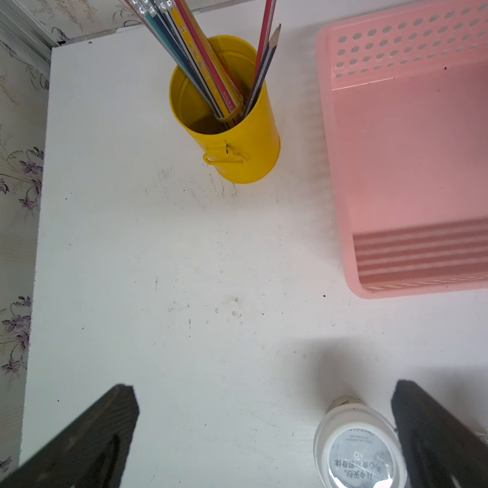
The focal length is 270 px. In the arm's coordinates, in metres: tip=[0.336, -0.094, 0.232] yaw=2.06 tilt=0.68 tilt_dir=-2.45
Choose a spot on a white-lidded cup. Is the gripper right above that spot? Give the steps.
White-lidded cup: at (360, 447)
Where the gripper would land: (298, 328)
Error right in the picture ≈ 0.049 m
Error up in the picture ≈ -0.076 m
Picture right, in the arm's axes = (cos(yaw), sin(yaw)) = (cos(2.06), sin(2.06)) = (-0.470, 0.883)
Picture up, in the arm's axes = (-sin(yaw), cos(yaw)) = (-0.883, -0.470)
Move = error right * picture right + error up * picture up = 0.049 * (-0.470, 0.883) + (-0.076) * (-0.883, -0.470) = (0.044, 0.079) m
Target = tip + move = (0.336, -0.094) + (0.044, 0.079) = (0.380, -0.015) m
Length of the move = sqrt(0.044^2 + 0.079^2) = 0.090 m
Lined up (within 0.02 m)? 0.090 >= 0.02, so no
